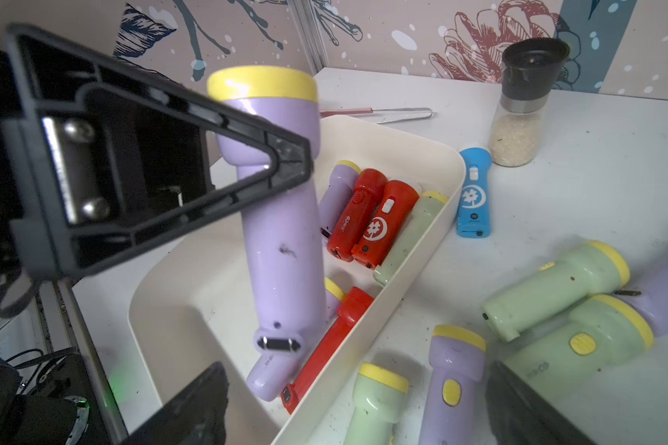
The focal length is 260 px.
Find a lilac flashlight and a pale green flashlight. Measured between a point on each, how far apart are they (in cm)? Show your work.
Lilac flashlight: at (286, 238), depth ≈ 10.2 cm
Pale green flashlight: at (376, 409), depth ≈ 20.8 cm
Offset in the image plane ≈ 13.9 cm
Depth offset = 20.8 - 10.2 = 10.6 cm
Distance = √(offset in the image plane² + depth offset²) = √(13.9² + 10.6²) = 17.5 cm
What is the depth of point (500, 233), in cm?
31.1
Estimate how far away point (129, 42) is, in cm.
45.2
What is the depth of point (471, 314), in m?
0.27
